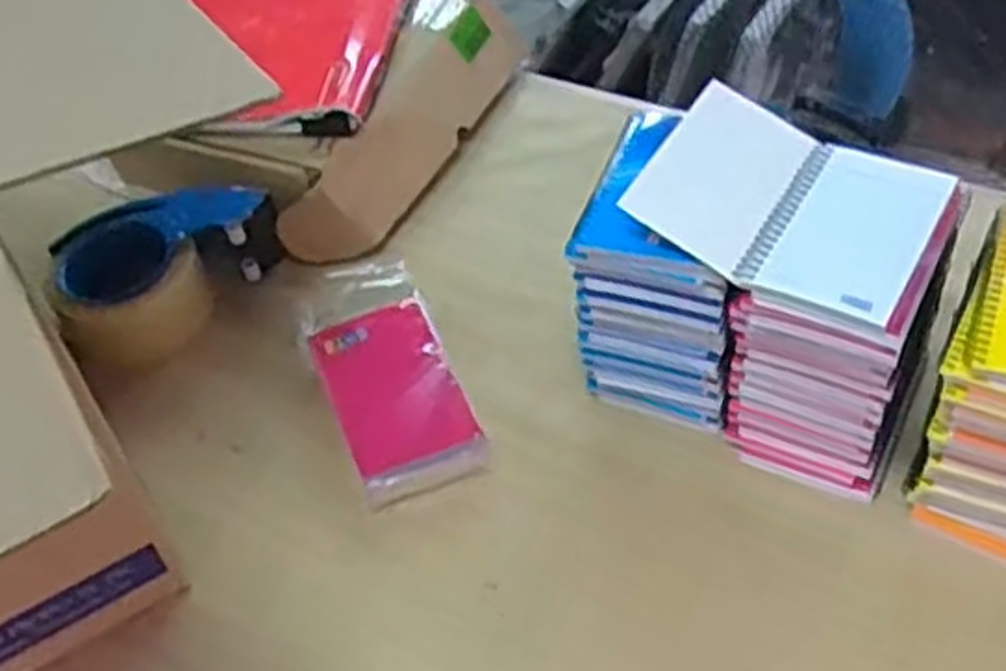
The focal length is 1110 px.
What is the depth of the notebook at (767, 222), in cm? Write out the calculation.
Edges: (655, 153), (922, 260)
Real span ~ 16.9 cm
Apparent span = sqrt((922 - 655)**2 + (260 - 153)**2) = 288 px
Depth = focal length * real span / apparent span = 1110 * 16.9 / 288 = 65.1 cm
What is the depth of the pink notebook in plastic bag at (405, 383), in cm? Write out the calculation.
Edges: (342, 268), (435, 487)
Real span ~ 16.7 cm
Apparent span = sqrt((435 - 342)**2 + (487 - 268)**2) = 238 px
Depth = focal length * real span / apparent span = 1110 * 16.7 / 238 = 77.9 cm
